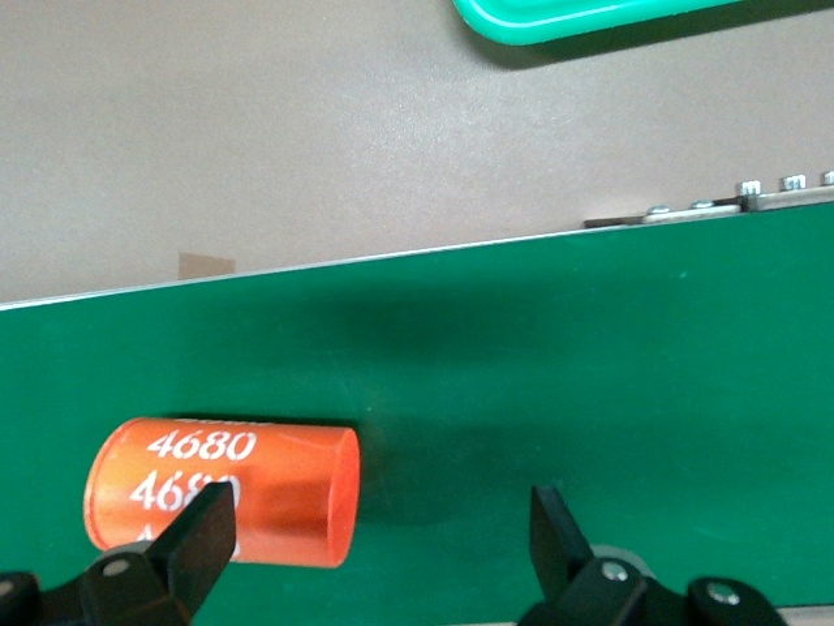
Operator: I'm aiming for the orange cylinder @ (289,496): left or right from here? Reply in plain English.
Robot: Left, judging by the image.
